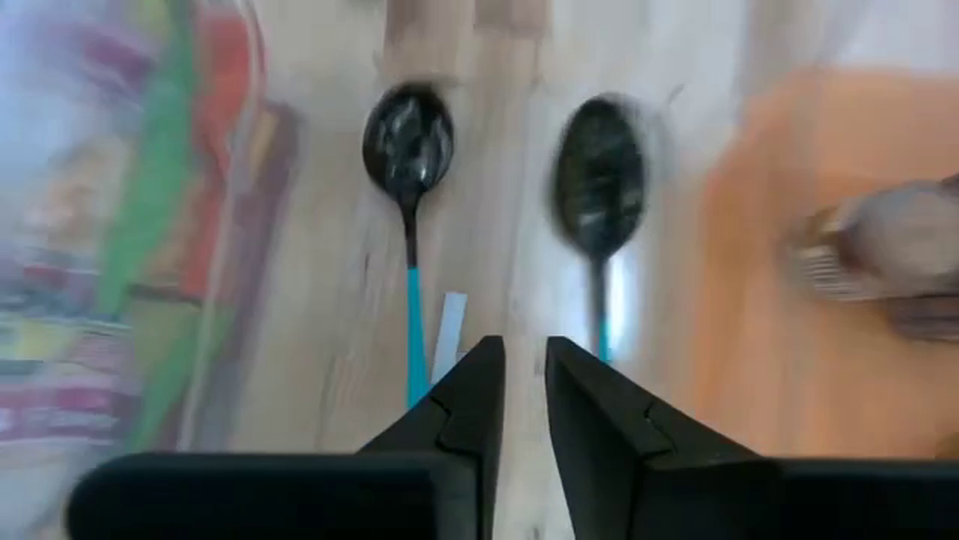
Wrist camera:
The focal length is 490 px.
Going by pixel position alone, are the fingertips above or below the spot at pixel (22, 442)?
above
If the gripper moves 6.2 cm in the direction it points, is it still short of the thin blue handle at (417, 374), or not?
yep
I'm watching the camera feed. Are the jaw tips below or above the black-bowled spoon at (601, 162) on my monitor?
below
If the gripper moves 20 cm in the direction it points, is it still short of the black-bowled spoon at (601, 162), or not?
nope
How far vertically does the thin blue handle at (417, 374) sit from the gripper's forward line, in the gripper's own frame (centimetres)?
down: 6.5 cm
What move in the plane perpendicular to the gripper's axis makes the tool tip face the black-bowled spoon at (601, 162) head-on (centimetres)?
right: 4.0 cm, up: 2.7 cm
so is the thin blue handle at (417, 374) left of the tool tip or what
yep
